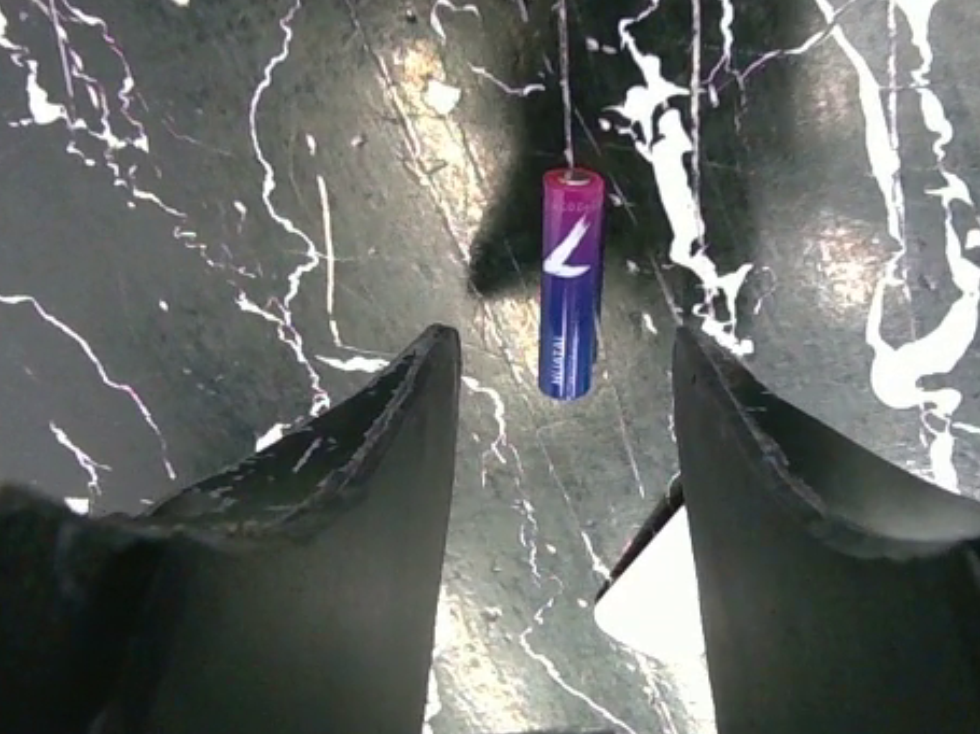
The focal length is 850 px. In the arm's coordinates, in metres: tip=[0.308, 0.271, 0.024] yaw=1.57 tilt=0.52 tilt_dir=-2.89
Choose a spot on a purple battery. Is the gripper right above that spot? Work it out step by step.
Purple battery: pixel (574, 192)
Going straight down, the gripper lands at: (573, 341)
Error right in the image ≈ 0.001 m
Error up in the image ≈ 0.029 m
Image right, in the arm's axes = (cos(yaw), sin(yaw)) = (cos(1.57), sin(1.57)) = (0.001, 1.000)
Image up, in the arm's axes = (-sin(yaw), cos(yaw)) = (-1.000, 0.001)
Move = error right × image right + error up × image up = 0.001 × (0.001, 1.000) + 0.029 × (-1.000, 0.001) = (-0.029, 0.001) m
New position = tip + move = (0.308, 0.271) + (-0.029, 0.001) = (0.279, 0.272) m
Length of the move = √((-0.029)² + 0.001²) = 0.029 m
Lined up (within 0.02 m)? 0.029 ≥ 0.02, so no
